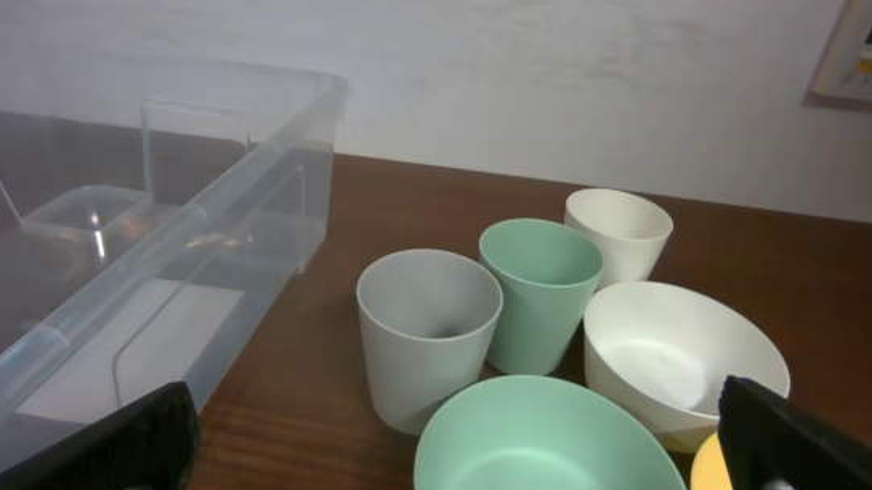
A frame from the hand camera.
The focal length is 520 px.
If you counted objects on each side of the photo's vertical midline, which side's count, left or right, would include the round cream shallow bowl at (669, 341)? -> Right
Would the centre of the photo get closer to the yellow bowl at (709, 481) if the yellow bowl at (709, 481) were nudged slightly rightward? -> No
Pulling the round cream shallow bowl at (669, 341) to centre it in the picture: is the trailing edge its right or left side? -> Right
